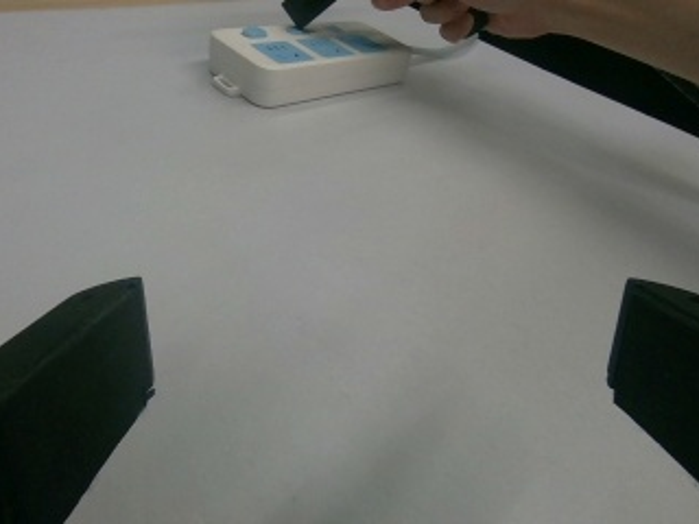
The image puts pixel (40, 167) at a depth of 0.228 metres.
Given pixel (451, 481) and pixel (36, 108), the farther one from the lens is pixel (36, 108).
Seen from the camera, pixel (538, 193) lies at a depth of 0.332 metres.
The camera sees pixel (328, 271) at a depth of 0.225 metres.
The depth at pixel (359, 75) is 0.372 metres.
